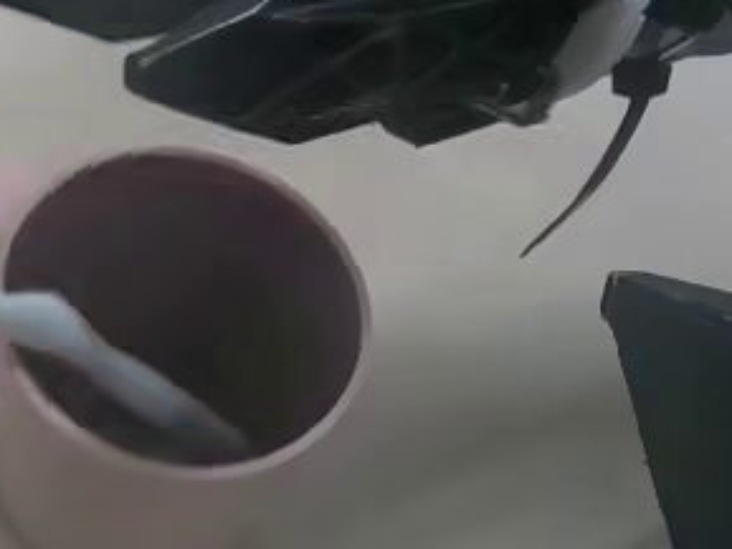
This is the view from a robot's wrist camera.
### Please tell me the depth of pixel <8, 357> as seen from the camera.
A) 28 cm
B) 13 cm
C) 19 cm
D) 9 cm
C

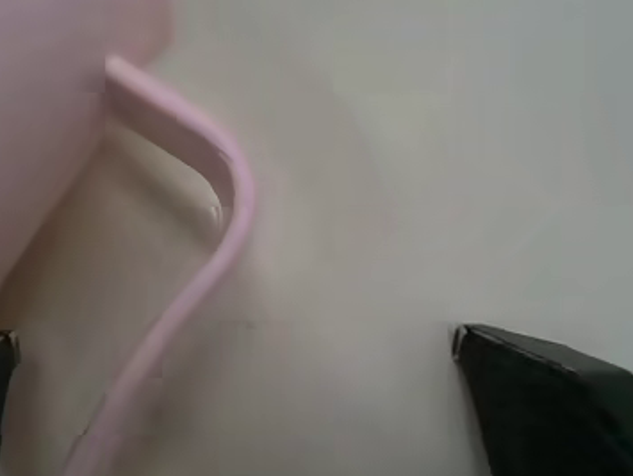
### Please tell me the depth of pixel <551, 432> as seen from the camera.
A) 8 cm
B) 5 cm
A

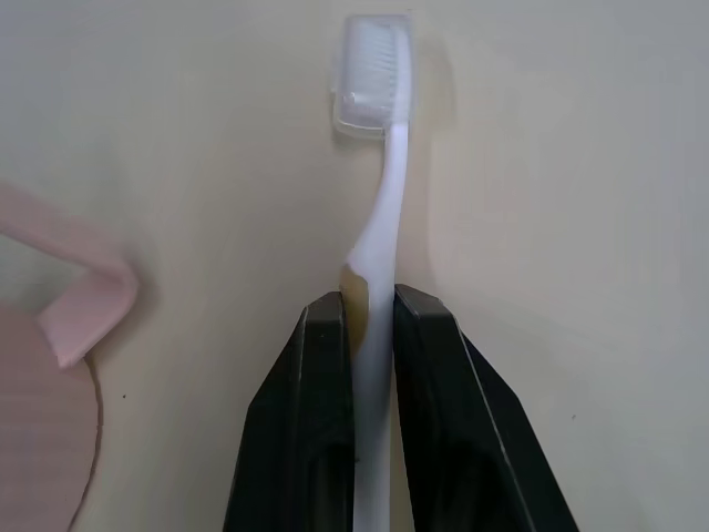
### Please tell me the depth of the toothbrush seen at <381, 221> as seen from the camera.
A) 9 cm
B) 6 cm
A

